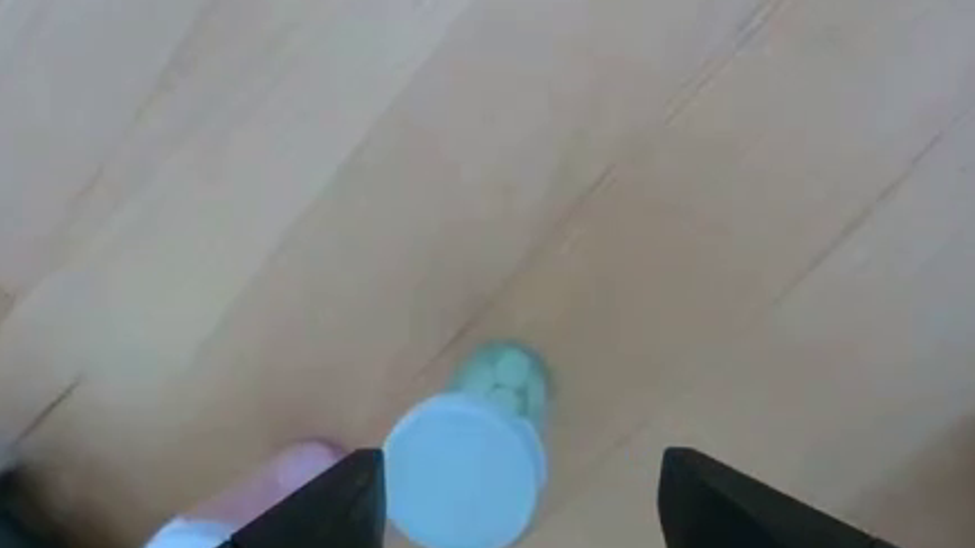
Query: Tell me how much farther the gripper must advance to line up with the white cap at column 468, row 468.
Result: ~7 mm
